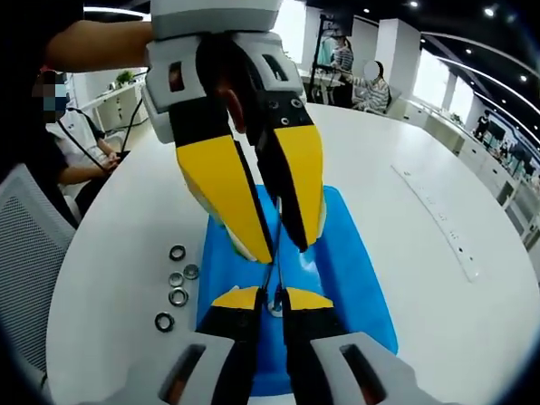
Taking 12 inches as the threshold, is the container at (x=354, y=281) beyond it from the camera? No.
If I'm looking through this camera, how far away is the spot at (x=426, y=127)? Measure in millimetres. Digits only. 1990
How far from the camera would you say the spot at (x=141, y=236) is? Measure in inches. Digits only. 7.3
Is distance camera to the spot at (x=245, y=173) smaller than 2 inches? No.
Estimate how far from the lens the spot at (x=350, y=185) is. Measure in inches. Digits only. 11.2
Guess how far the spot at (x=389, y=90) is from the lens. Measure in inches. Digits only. 58.3
